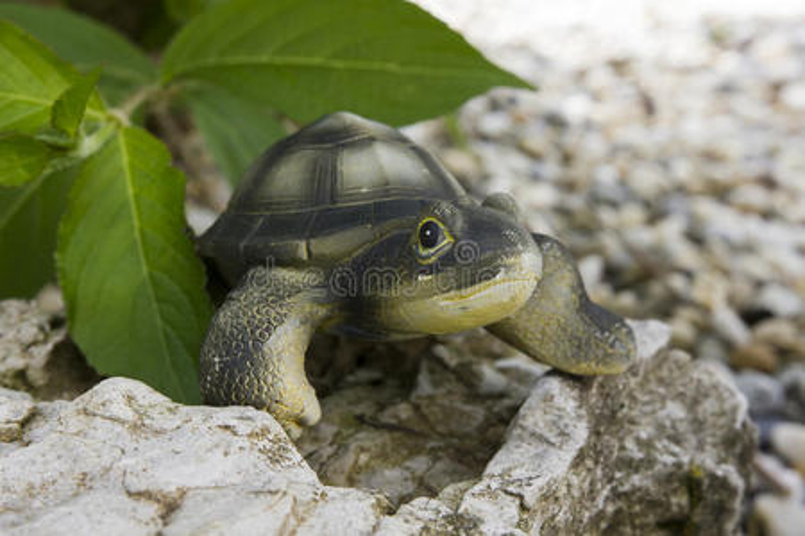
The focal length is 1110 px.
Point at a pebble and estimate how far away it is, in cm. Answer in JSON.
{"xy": [761, 392], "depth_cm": 56.5}
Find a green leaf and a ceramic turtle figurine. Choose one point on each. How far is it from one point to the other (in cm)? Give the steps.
Green leaf: pixel (133, 268), depth ~ 36.5 cm
Ceramic turtle figurine: pixel (381, 267), depth ~ 32.7 cm
Gap in the image plane ~ 8.3 cm
Depth gap = 36.5 - 32.7 = 3.8 cm
Distance = sqrt(gap in the image plane**2 + depth gap**2) = sqrt(8.3**2 + 3.8**2) = 9.1 cm
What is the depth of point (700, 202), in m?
0.723
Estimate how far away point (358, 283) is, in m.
0.333
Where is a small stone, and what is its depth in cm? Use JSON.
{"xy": [755, 358], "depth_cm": 58.2}
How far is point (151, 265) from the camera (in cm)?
36.5
